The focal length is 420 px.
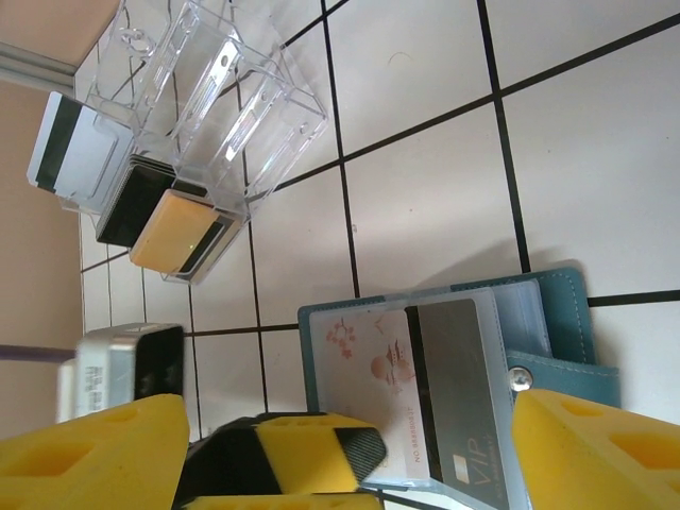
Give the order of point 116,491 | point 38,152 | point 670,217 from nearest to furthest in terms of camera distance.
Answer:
point 116,491, point 670,217, point 38,152

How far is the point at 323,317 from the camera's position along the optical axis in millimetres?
254

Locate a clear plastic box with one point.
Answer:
[213, 85]

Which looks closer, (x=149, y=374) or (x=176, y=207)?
(x=149, y=374)

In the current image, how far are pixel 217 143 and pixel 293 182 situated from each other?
0.103 m

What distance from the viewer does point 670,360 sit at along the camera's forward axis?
0.501ft

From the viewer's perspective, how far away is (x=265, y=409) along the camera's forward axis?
1.017 ft

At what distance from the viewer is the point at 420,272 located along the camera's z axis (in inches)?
8.82

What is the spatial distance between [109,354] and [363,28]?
223mm

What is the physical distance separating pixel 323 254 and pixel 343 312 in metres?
0.046

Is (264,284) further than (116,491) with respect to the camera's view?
Yes

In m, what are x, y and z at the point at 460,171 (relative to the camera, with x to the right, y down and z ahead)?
(0.060, -0.044, 0.209)

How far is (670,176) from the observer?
153 mm

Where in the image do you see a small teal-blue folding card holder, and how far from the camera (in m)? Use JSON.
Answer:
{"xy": [553, 319], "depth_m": 0.175}

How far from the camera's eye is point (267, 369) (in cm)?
31.0

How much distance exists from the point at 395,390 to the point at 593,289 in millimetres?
106

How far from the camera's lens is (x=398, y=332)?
0.721 ft

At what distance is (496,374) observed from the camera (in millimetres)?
179

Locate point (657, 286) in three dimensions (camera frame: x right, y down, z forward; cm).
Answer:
(11.9, 1.0, 15.6)
